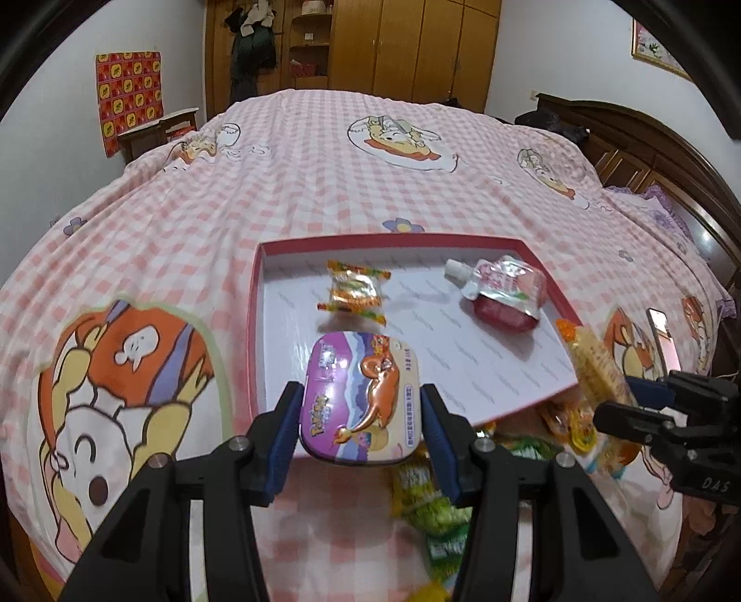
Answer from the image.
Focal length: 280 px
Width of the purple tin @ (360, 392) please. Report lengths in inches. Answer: 2
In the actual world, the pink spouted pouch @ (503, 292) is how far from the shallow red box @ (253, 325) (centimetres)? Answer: 20
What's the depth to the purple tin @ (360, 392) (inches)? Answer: 4
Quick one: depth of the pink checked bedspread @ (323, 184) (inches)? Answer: 15
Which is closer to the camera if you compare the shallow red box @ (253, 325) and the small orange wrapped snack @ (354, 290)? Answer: shallow red box
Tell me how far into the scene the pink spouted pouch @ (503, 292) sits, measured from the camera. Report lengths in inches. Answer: 9
